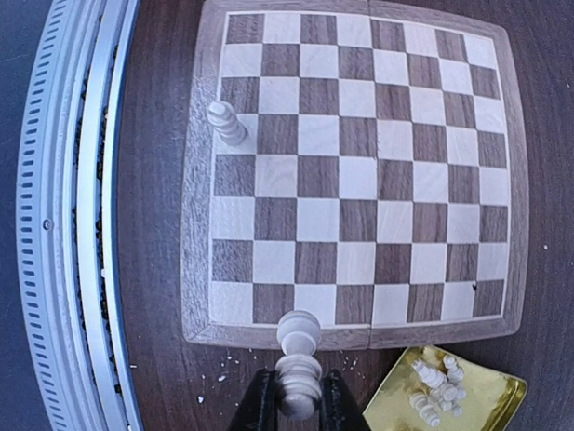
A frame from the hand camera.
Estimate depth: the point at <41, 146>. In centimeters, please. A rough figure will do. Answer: 24 centimeters
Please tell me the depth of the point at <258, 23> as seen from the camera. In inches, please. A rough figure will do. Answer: 9 inches
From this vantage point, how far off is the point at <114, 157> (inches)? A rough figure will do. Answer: 10 inches
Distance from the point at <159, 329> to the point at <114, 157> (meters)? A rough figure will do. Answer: 0.15 meters
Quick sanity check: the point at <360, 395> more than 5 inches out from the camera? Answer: yes
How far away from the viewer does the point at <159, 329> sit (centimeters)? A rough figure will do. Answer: 25 centimeters
